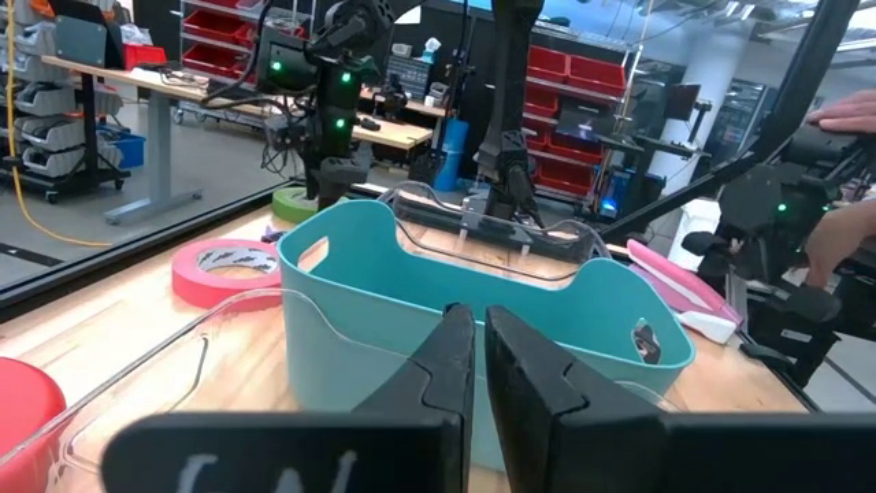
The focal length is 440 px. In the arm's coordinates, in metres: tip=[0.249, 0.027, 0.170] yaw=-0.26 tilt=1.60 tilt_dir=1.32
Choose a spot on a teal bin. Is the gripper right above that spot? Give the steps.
Teal bin: pixel (370, 329)
Where the gripper would land: below the image
Offset right in the image ~ -0.034 m
Offset up in the image ~ 0.113 m
Image right, in the arm's axes = (cos(yaw), sin(yaw)) = (cos(-0.26), sin(-0.26)) = (0.966, -0.257)
Image up, in the arm's axes = (-sin(yaw), cos(yaw)) = (0.257, 0.966)
Move = offset right * image right + offset up * image up = -0.034 * (0.966, -0.257) + 0.113 * (0.257, 0.966) = (-0.004, 0.118) m
Target = tip + move = (0.249, 0.027) + (-0.004, 0.118) = (0.245, 0.145) m
Length of the move = sqrt((-0.004)**2 + 0.118**2) = 0.118 m
Lined up (within 0.02 m)? 0.118 >= 0.02, so no
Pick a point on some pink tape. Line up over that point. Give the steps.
Pink tape: pixel (225, 267)
Where the gripper would land: below the image
Offset right in the image ~ -0.207 m
Offset up in the image ~ 0.333 m
Image right, in the arm's axes = (cos(yaw), sin(yaw)) = (cos(-0.26), sin(-0.26)) = (0.966, -0.257)
Image up, in the arm's axes = (-sin(yaw), cos(yaw)) = (0.257, 0.966)
Move = offset right * image right + offset up * image up = -0.207 * (0.966, -0.257) + 0.333 * (0.257, 0.966) = (-0.114, 0.375) m
Target = tip + move = (0.249, 0.027) + (-0.114, 0.375) = (0.135, 0.402) m
Length of the move = sqrt((-0.114)**2 + 0.375**2) = 0.392 m
Lined up already (within 0.02 m)? 0.392 >= 0.02, so no
